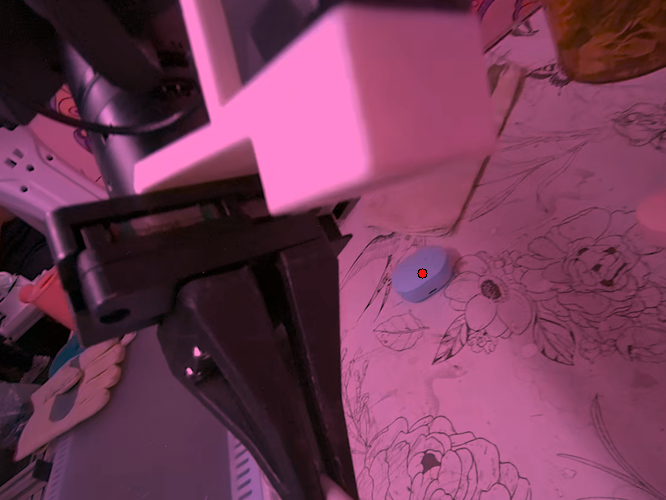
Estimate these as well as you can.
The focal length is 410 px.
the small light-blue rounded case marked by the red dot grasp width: 43 mm.
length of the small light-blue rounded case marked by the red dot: 66 mm.
